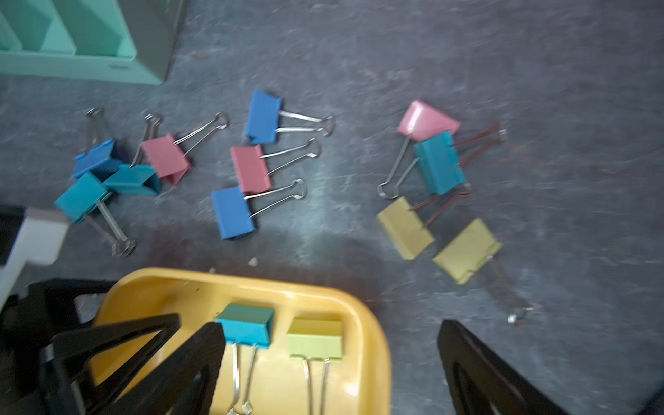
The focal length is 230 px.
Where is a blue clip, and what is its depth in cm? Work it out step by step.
Position in the image: (434, 150)
Opposite edges: (431, 138), (448, 191)
Size in pixels = sqrt((448 - 431)^2 + (191 - 138)^2) = 56 px
True size: about 5.1 cm
Depth = focal length * true size / size in pixels = 230 * 5.1 / 56 = 20.9 cm
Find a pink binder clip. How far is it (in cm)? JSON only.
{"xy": [167, 157], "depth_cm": 27.3}
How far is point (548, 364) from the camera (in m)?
0.212
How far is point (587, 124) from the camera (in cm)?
24.0
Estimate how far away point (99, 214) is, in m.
0.289
